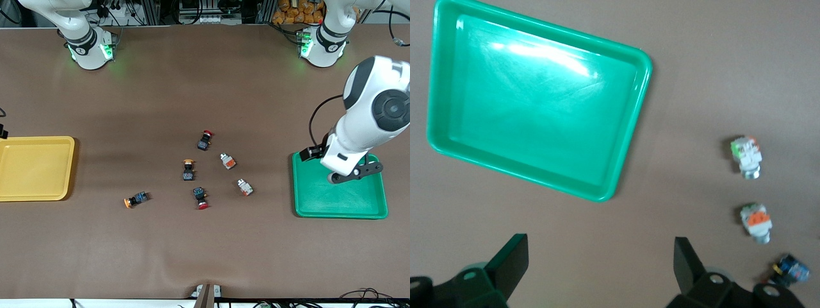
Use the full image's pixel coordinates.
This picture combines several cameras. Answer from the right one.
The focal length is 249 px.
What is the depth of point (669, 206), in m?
0.445
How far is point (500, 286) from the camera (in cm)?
11.6
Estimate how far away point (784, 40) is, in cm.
35.7
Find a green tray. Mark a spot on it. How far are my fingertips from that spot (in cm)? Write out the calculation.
Where the fingertips would meet: at (601, 250), depth ~ 16.4 cm
Green tray: at (537, 96), depth ~ 41.1 cm
Forward = object depth - fingertip depth = 41.1 - 16.4 = 24.7 cm
Right of the fingertips ~ -12.1 cm
Down from the fingertips ~ -16.2 cm
Total distance = sqrt(forward**2 + right**2 + down**2) = sqrt(24.7**2 + (-12.1)**2 + (-16.2)**2) = 31.9 cm
